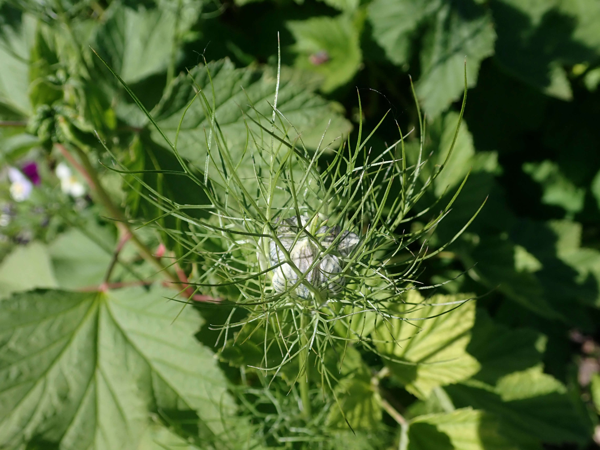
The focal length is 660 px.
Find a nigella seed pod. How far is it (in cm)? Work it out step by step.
Location: (309, 258)
Edge pixels: (269, 254), (347, 255)
Apparent size = √((347 − 269)² + (255 − 254)²) = 78 px
True size ≈ 1.9 cm
Distance from the camera = focal length × true size ÷ apparent size = 660 × 1.9 ÷ 78 = 16.1 cm
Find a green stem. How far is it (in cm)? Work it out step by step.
Location: (114, 209)
Edge pixels: (61, 144), (171, 282)
Apparent size = √((171 − 61)² + (282 − 144)²) = 176 px
True size ≈ 6.3 cm
Distance from the camera = focal length × true size ÷ apparent size = 660 × 6.3 ÷ 176 = 23.6 cm
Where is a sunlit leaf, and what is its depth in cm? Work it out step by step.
Location: (428, 342)
Edge pixels: (397, 377), (469, 297)
Apparent size = √((469 − 397)² + (377 − 297)²) = 108 px
True size ≈ 3.4 cm
Distance from the camera = focal length × true size ÷ apparent size = 660 × 3.4 ÷ 108 = 20.8 cm
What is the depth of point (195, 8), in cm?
27.9
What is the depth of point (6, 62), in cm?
26.1
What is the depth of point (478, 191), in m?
0.275
